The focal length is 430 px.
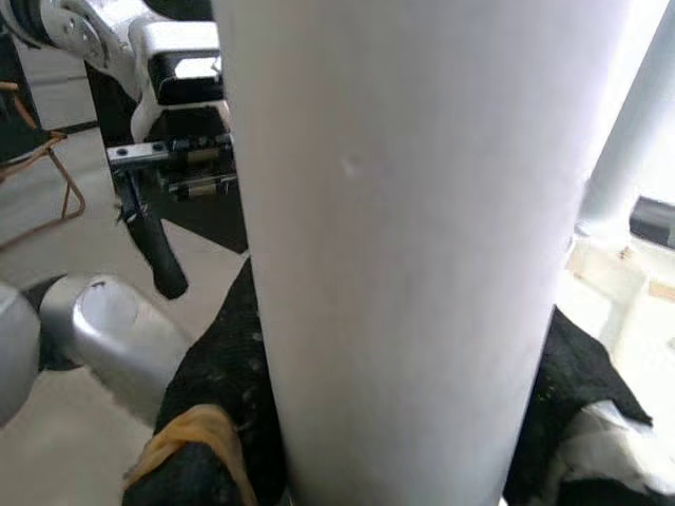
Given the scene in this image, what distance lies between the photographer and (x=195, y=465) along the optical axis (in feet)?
0.176

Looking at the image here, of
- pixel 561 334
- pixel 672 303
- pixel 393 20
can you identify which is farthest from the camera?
pixel 672 303

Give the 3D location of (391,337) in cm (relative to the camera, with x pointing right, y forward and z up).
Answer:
(0.6, 5.0, -1.0)

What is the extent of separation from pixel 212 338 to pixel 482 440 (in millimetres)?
40

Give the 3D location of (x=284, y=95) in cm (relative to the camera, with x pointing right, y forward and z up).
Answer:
(-0.5, 4.3, 1.6)

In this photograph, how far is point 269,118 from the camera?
4.6cm

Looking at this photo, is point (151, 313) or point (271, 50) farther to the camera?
point (151, 313)

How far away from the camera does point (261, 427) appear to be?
5.9 cm

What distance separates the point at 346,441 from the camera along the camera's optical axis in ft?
0.178

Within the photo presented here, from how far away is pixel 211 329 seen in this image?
0.066 m

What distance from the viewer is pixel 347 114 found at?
4.1 centimetres

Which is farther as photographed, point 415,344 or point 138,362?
point 138,362

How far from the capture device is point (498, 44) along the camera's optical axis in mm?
38

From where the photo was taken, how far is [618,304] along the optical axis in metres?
0.304

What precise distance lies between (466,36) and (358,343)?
1.33 inches

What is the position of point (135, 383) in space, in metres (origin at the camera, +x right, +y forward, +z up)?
(-0.159, 0.338, -0.106)

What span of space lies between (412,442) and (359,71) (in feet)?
0.142

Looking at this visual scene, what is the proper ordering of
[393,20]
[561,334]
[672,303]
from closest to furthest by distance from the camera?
[393,20] → [561,334] → [672,303]

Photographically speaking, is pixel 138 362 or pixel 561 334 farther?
pixel 138 362

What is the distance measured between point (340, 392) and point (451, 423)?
0.047 ft

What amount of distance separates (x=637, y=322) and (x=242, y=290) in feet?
1.022

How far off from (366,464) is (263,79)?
0.158 feet

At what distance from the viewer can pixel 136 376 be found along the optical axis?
1.105 feet
